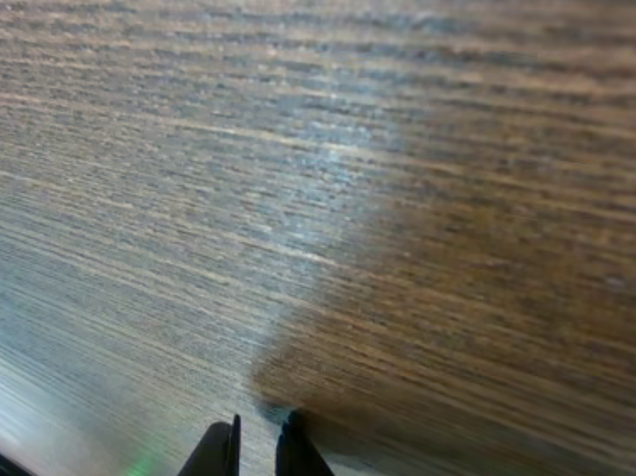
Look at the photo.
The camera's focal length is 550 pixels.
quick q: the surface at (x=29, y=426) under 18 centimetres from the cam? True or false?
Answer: False
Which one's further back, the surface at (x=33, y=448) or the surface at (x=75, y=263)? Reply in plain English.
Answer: Of the surface at (x=33, y=448) and the surface at (x=75, y=263), the more distant from the viewpoint is the surface at (x=33, y=448).
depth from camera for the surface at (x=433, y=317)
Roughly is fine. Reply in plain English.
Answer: The surface at (x=433, y=317) lies at roughly 6 centimetres from the camera.
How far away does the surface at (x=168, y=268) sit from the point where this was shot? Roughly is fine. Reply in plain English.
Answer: Along the camera's viewing axis, the surface at (x=168, y=268) is 8 centimetres out.
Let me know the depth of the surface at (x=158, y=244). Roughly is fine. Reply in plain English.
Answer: The surface at (x=158, y=244) has a depth from the camera of 7 centimetres.
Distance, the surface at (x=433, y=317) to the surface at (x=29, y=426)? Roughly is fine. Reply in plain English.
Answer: The estimated distance from the surface at (x=29, y=426) to the surface at (x=433, y=317) is 23 centimetres.
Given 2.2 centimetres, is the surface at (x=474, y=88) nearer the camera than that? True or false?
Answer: False
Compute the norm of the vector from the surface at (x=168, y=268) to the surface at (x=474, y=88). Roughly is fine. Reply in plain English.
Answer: The distance of the surface at (x=168, y=268) from the surface at (x=474, y=88) is about 5 centimetres.
